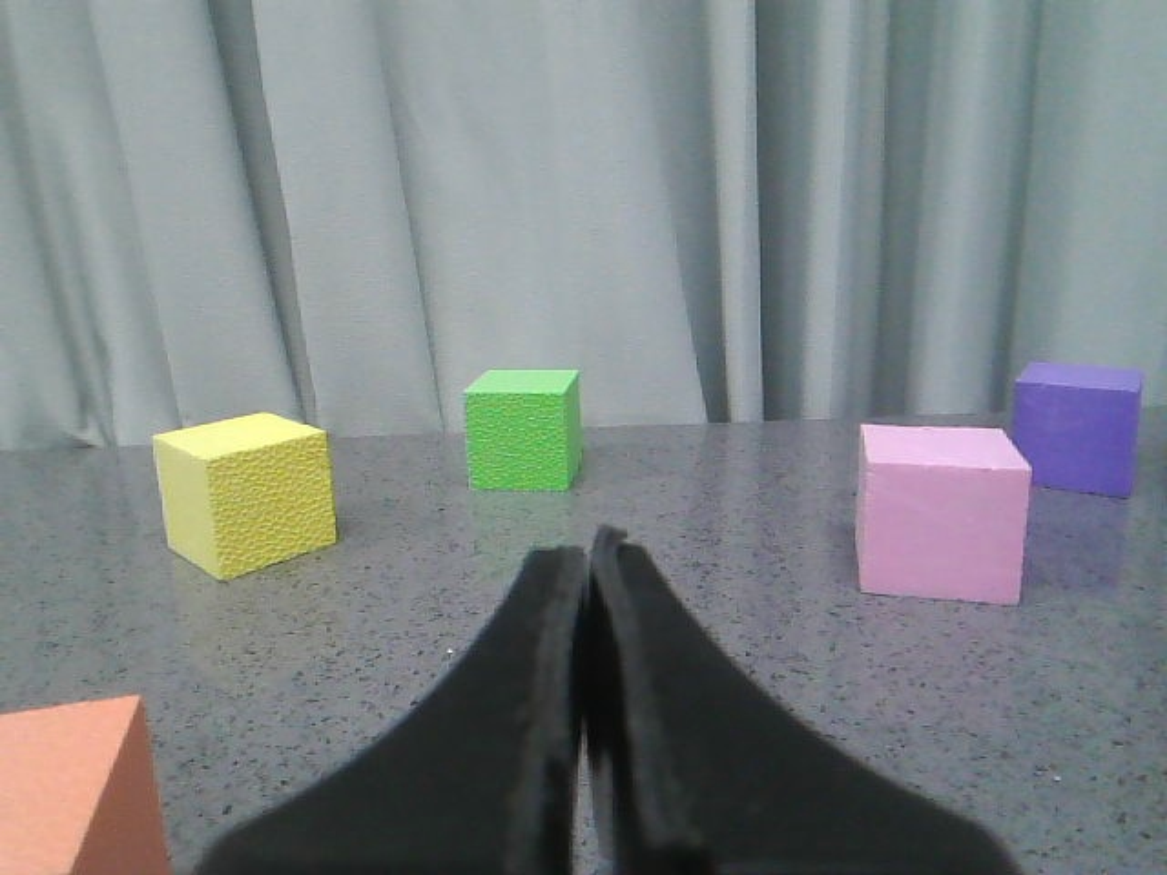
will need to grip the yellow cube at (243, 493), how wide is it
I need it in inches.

about 3.4 inches

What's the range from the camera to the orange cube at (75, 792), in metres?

about 0.180 metres

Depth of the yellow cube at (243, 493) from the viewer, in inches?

about 16.4 inches

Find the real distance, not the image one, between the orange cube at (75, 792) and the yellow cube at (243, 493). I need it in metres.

about 0.247 metres

